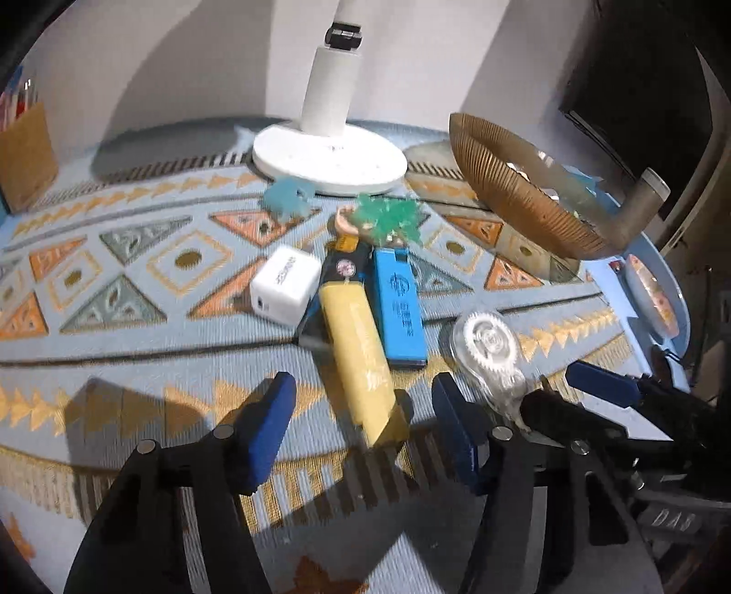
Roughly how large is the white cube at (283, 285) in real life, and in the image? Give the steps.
Real span ≈ 3.8 cm
Edges: (266, 318), (302, 251)
Apparent span = √((302 - 266)² + (318 - 251)²) = 76 px
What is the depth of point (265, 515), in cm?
8.7
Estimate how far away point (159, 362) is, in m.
0.111
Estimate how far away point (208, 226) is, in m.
0.170
